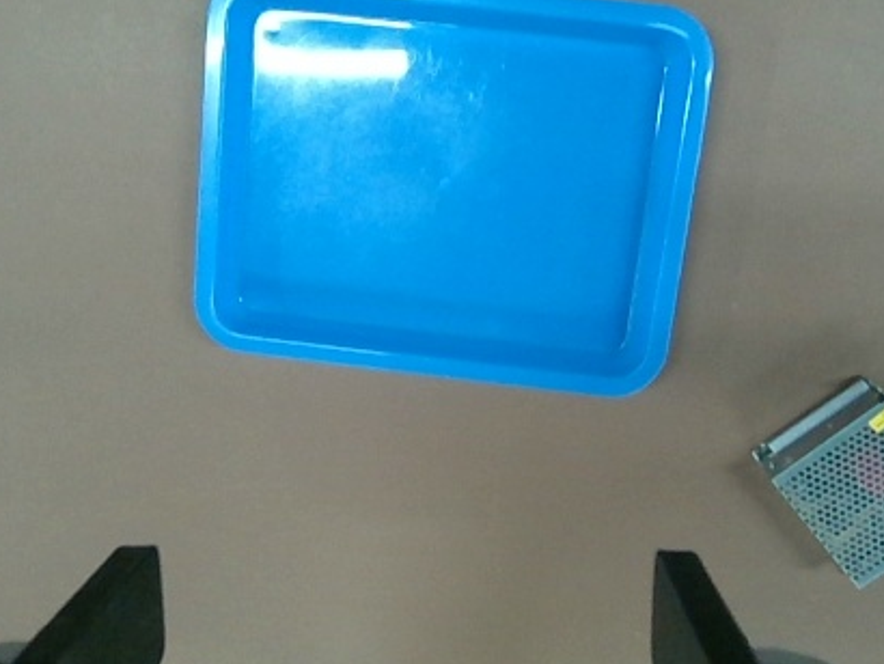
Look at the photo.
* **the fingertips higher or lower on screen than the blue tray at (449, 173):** Lower.
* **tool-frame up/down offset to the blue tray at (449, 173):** Up by 10.0 centimetres.
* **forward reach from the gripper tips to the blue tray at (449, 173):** 43.5 centimetres.
